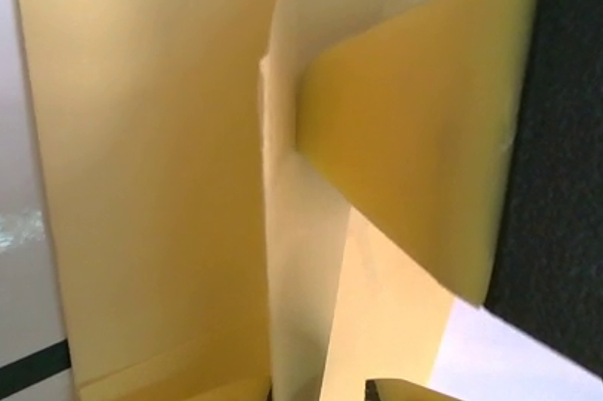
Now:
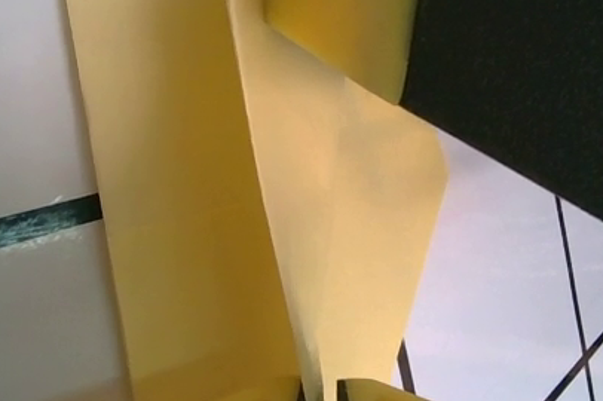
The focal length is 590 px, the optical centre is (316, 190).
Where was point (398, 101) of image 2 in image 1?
moved
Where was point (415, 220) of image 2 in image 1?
[426, 304]
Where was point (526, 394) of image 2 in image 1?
out of view
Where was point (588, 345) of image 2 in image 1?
out of view
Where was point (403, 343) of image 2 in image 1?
out of view
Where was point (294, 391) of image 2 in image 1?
on the gripper
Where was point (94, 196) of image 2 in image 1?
[60, 345]
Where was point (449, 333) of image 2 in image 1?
out of view
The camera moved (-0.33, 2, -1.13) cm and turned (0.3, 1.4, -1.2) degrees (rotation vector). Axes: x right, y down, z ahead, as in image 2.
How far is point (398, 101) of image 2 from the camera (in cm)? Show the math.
In image 1: it moved, so can't triangulate
Depth by eye ≈ 6.9 cm
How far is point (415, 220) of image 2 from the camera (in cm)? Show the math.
In image 1: (426, 304)
Lens distortion: small
Corrected for the turn = (426, 304) rotated by (-0.3, -1.4, 1.2) degrees = (409, 309)
Disparity in y = 309 − 220 = 89 px
Pixels from centre = 309 − 190 = 119 px
Depth = (focal length × move down − pixels from centre × move ahead) ÷ disparity = (590 × 2 − 119 × (-1.13)) ÷ 89 = (1180 − (-134.47)) ÷ 89 = 1314.47 ÷ 89 = 14.8 cm
